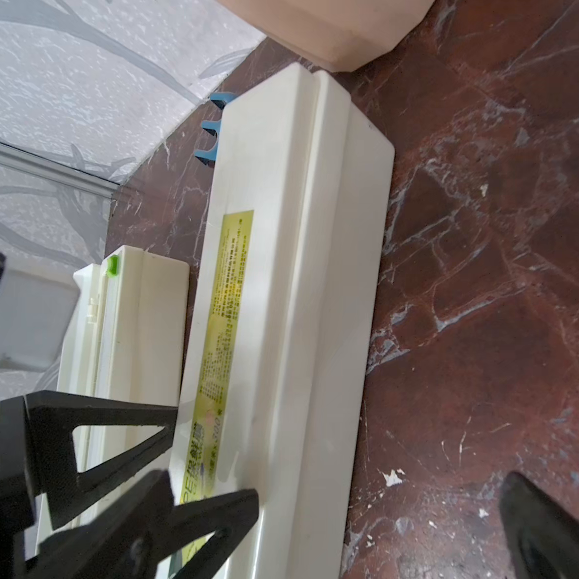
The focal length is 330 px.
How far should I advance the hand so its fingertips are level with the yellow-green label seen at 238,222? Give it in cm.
12.3 cm more.
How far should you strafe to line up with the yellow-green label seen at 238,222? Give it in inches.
2.1 in left, roughly.
